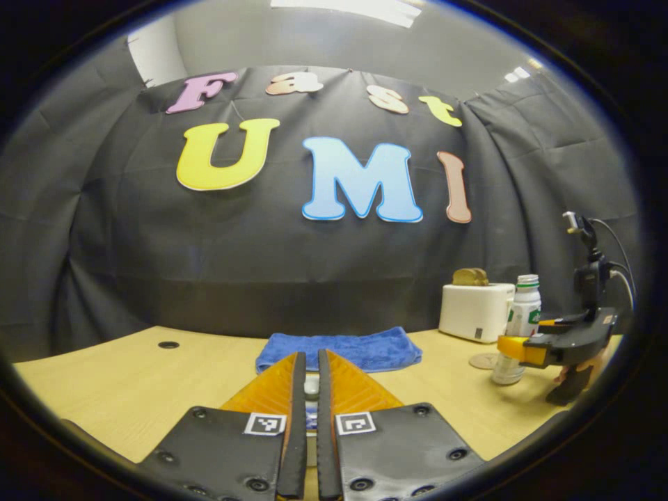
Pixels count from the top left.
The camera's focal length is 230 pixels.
Q: Camera-to-spot at (180, 172) range?
(1) 27 cm
(2) 55 cm
(3) 13 cm
A: 2
Q: Depth estimate for the spot at (410, 168), please.
(1) 71 cm
(2) 177 cm
(3) 112 cm
(4) 45 cm
A: 1
Q: Let me know the depth of the spot at (403, 272).
(1) 65 cm
(2) 111 cm
(3) 189 cm
A: 1
Q: What's the distance from my viewpoint to the spot at (201, 223)?
(1) 56 cm
(2) 171 cm
(3) 97 cm
A: 1
Q: Please tell me the depth of the spot at (158, 394) as seen from the camera.
(1) 6 cm
(2) 34 cm
(3) 10 cm
(4) 19 cm
A: 4
Q: How far would I have to move to get from the spot at (201, 223) to the spot at (410, 168) in a straight line?
(1) 72 cm
(2) 284 cm
(3) 114 cm
(4) 180 cm
A: 1
Q: How far are the spot at (158, 394) and the spot at (177, 344) from each other?
(1) 27 cm
(2) 18 cm
A: 1
